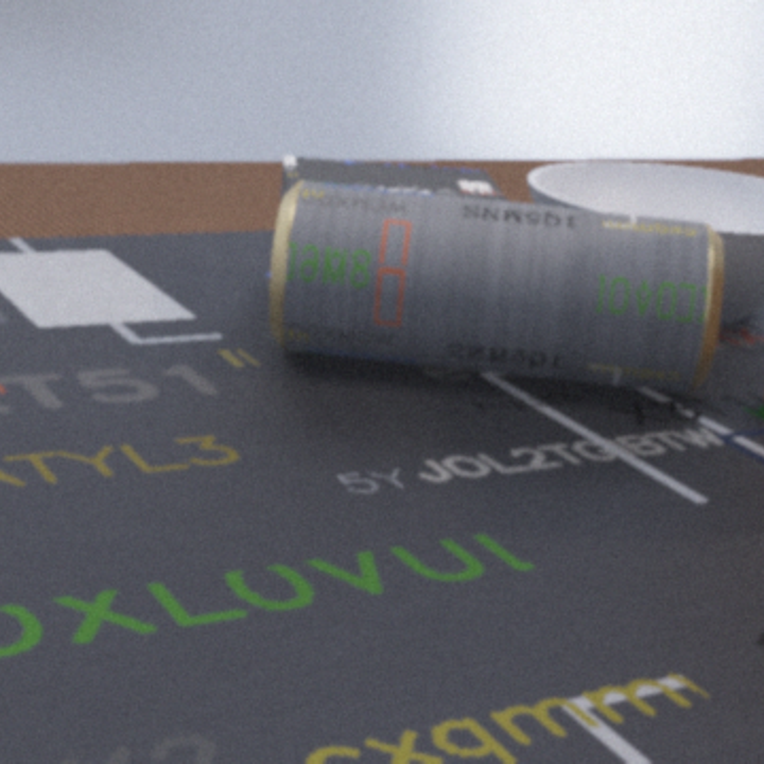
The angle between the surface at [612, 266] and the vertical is 36°.
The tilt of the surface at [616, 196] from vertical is 33°.
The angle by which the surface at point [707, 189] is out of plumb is 26°.
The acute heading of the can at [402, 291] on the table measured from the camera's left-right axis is 5°.
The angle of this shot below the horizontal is 18°.
